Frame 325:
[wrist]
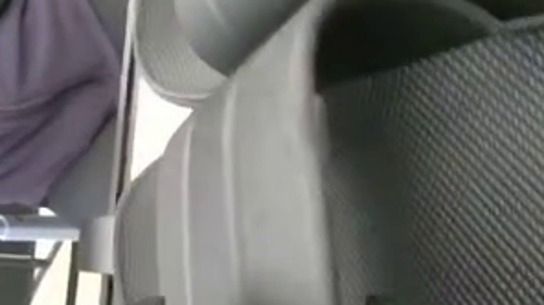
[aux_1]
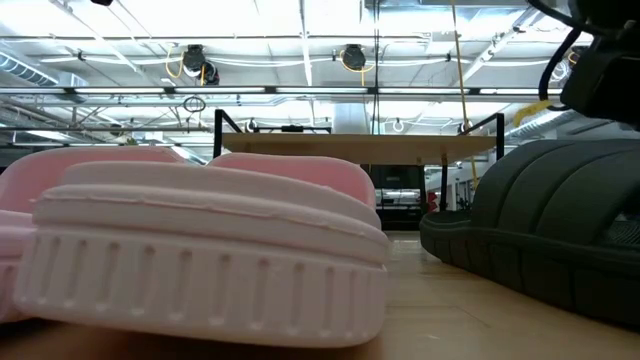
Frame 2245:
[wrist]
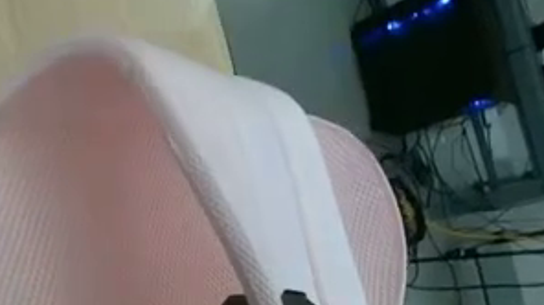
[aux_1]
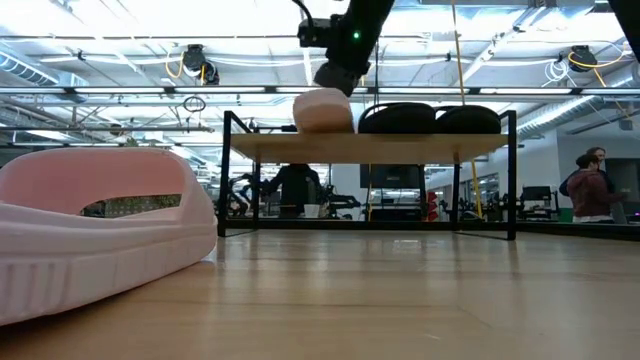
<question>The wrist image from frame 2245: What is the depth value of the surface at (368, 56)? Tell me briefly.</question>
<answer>249.4cm.</answer>
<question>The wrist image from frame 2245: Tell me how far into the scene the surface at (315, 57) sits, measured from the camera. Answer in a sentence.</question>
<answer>Its depth is about 228.1cm.</answer>
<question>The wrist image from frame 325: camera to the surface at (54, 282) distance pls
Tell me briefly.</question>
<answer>Close to 205.7cm.</answer>
